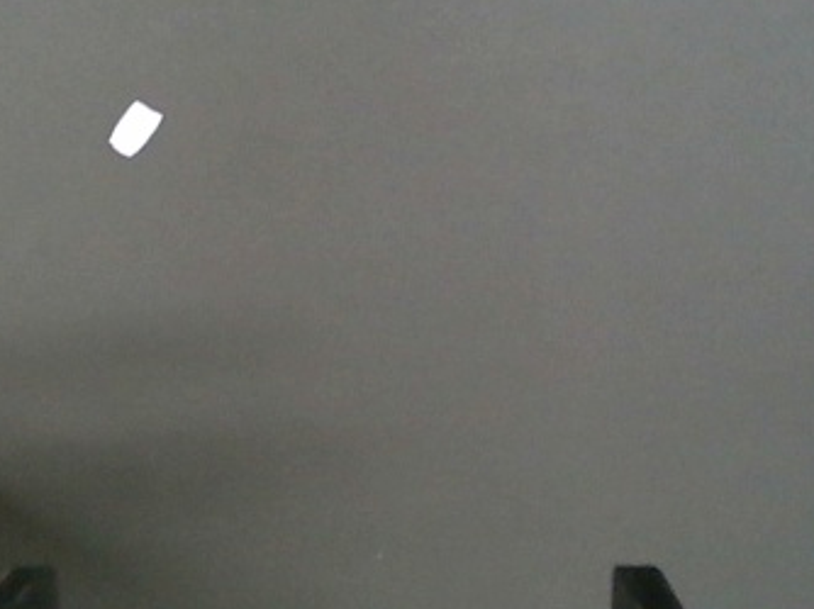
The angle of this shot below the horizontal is 75 degrees.
